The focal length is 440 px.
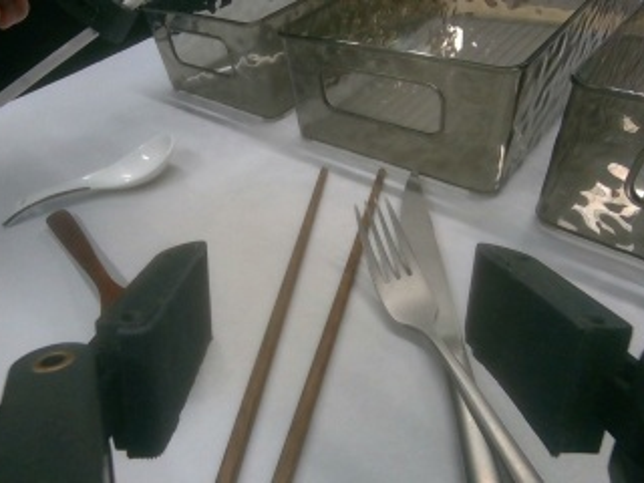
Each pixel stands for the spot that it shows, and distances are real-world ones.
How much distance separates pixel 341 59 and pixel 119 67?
343mm

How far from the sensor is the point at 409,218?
244mm

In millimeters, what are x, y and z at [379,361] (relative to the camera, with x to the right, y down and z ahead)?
(25, 52, 190)

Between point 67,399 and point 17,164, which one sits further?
point 17,164

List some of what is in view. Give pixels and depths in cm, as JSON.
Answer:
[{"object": "knife", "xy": [417, 220], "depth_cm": 24.2}, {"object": "fork", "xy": [397, 272], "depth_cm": 21.5}]

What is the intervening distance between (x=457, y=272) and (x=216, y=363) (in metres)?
0.124

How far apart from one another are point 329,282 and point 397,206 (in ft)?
0.222

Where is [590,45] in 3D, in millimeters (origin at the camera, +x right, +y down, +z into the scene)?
(168, -123, 281)

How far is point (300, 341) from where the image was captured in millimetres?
203

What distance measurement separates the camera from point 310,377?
0.187 m

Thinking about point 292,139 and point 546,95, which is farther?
point 292,139

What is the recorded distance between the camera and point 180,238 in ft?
0.867

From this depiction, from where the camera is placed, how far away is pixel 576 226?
21.9cm

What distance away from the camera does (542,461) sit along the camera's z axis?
15.6cm

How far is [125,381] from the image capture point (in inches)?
2.66

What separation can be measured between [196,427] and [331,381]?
0.059 meters

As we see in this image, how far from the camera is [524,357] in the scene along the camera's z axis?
83 millimetres

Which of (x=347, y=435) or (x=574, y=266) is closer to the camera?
(x=347, y=435)
